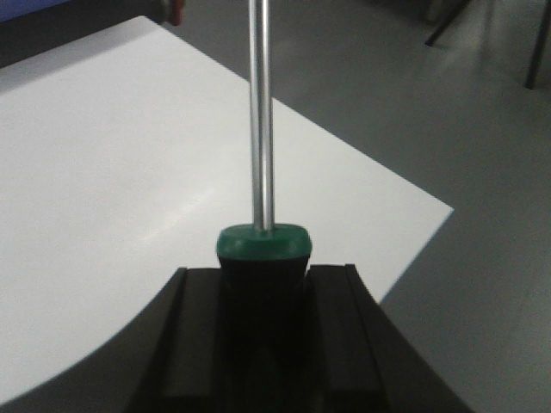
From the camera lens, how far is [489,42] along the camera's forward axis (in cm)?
237.1

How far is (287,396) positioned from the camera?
9.3 centimetres

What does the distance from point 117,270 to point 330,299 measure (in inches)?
17.30

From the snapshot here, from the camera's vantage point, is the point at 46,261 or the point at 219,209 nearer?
the point at 46,261

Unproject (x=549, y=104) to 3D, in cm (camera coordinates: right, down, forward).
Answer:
(136.8, -40.5, 206.4)

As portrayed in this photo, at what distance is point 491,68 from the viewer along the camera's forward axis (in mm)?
2214

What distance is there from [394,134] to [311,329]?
1.836 meters

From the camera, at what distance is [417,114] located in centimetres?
192.1

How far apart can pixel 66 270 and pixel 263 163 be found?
44.1cm

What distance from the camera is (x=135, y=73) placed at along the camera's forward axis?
0.741 meters

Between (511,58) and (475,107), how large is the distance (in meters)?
0.558

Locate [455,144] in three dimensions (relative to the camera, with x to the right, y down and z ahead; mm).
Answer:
(810, -185, 1822)

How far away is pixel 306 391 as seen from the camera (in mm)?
84

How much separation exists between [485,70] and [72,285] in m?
2.303

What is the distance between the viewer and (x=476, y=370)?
1.246 meters

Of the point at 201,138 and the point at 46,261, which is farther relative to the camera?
the point at 201,138

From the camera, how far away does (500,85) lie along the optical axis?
213.1cm

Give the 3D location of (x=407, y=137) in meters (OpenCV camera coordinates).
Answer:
(0.605, -0.218, 1.820)

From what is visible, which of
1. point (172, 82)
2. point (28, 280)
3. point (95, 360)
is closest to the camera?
point (95, 360)

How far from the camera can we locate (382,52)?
2223mm

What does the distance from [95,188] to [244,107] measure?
0.271 m

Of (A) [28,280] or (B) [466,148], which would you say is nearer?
(A) [28,280]

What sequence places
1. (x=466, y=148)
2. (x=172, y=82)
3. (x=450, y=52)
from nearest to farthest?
(x=172, y=82)
(x=466, y=148)
(x=450, y=52)
